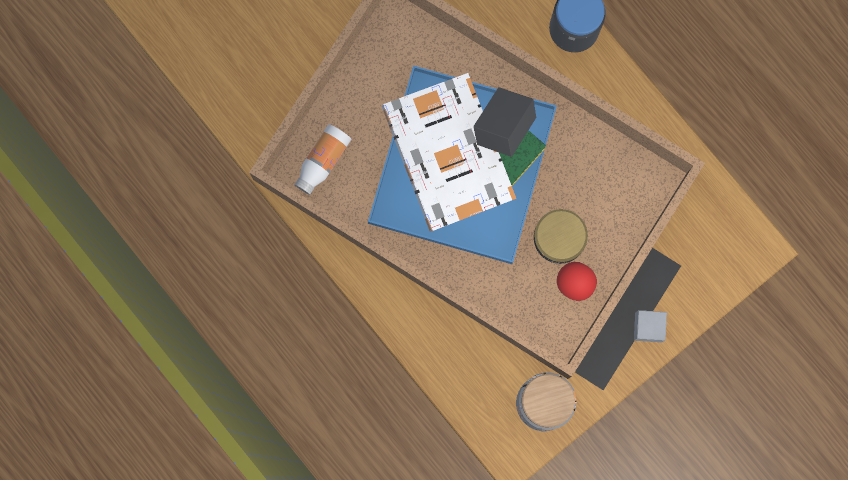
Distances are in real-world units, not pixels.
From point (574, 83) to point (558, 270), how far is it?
0.301m

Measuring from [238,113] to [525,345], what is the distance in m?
0.603

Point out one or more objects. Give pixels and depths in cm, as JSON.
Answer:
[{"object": "jar", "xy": [576, 23], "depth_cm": 282.6}, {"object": "can", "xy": [560, 236], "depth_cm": 286.5}]

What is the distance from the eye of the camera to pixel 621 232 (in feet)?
9.519

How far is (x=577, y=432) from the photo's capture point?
112.67 inches

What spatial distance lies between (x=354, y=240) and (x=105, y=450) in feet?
3.456

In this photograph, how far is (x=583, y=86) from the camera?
9.632 ft

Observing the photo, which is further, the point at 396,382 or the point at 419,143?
the point at 396,382

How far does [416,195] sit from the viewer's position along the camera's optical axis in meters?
2.835

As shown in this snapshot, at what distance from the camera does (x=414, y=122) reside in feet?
9.270

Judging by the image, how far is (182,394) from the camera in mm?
2439

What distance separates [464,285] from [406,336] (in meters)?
0.124

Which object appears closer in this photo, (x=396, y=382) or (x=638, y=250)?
(x=638, y=250)

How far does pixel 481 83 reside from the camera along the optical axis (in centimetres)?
293.3

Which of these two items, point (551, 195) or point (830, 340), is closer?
point (551, 195)

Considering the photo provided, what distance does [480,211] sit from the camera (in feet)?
9.307

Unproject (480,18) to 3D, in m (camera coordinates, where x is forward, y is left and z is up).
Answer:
(2.950, -0.093, 0.363)

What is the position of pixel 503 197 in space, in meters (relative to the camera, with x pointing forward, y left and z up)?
(2.845, -0.126, 0.067)
